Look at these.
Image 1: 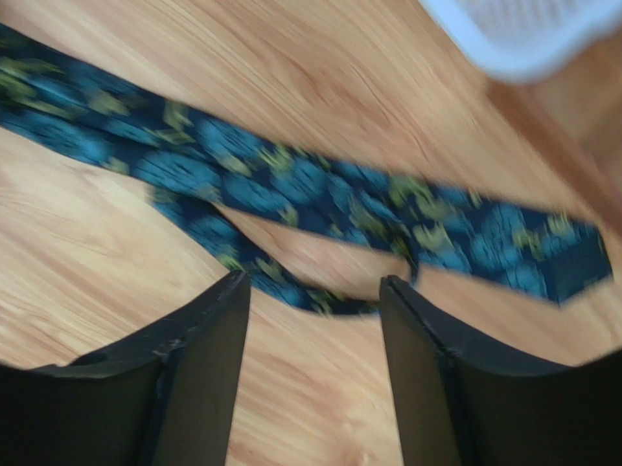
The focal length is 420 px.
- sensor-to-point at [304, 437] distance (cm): 38.9
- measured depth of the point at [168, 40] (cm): 29.5
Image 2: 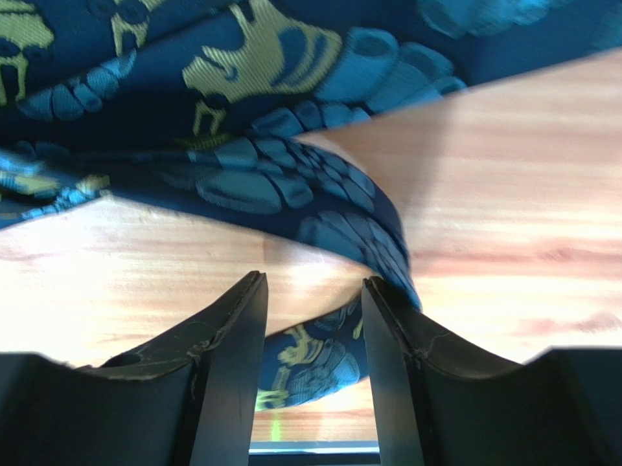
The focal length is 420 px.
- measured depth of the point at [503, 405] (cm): 4.4
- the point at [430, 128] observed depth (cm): 11.3
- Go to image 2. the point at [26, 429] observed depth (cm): 3.4
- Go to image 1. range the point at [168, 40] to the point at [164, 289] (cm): 19.0
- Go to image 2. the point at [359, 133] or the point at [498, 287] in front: point at [359, 133]
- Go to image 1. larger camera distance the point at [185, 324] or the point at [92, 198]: point at [92, 198]
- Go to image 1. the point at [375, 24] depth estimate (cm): 30.1
